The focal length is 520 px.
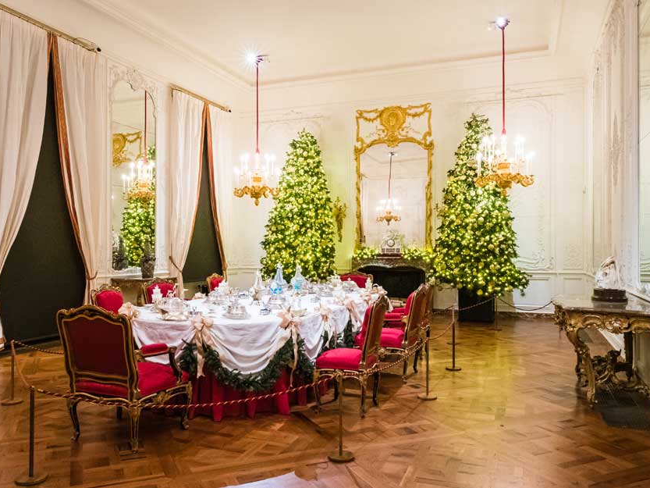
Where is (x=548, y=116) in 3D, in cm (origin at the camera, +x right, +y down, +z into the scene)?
(433, -246, 1012)

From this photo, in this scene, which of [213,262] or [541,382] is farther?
[213,262]

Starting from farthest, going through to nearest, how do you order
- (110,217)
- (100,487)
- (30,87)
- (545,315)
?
(545,315)
(110,217)
(30,87)
(100,487)

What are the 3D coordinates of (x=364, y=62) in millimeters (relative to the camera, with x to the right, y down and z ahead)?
(805, -3770, 10730)

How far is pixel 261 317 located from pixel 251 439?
1.03 metres

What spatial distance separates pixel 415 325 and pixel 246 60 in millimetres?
7374

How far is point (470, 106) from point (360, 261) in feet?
12.8

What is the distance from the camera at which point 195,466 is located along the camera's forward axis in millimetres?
3302

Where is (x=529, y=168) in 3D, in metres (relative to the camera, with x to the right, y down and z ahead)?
(3.06, -1.13, 7.82)

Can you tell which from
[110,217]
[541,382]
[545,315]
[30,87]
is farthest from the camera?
[545,315]

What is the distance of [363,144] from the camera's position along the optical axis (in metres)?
11.3

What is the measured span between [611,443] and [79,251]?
7015 millimetres

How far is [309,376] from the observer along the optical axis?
459 centimetres

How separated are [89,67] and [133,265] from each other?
3.20 meters

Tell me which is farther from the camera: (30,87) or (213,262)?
(213,262)

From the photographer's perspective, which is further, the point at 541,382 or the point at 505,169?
the point at 505,169

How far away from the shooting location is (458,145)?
34.8 feet

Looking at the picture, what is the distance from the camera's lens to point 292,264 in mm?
10407

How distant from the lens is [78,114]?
24.7 ft

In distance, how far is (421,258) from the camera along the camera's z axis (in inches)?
416

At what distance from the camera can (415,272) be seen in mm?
10525

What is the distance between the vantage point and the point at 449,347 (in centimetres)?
720

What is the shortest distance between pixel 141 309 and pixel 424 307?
2944 millimetres
